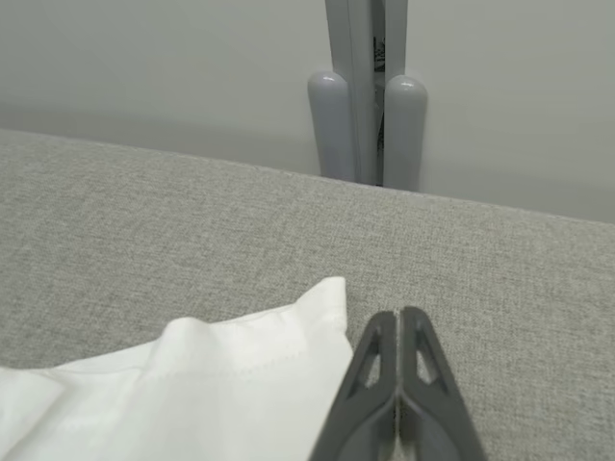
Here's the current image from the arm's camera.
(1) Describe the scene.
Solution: A piece of white cloth lies on a speckled grey surface, with a dark gripper in front at the bottom of the view. Behind the surface are pale grey panels with a narrow gap between upright grey parts. Two of these have rounded tops.
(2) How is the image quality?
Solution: The lighting is soft and even, and the picture is fairly clear with slightly soft detail.
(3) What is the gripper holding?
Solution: Nothing that can be seen.
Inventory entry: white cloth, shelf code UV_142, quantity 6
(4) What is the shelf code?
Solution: The shelf code is UV_142.
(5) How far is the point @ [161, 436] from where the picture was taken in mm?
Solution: About 133 mm
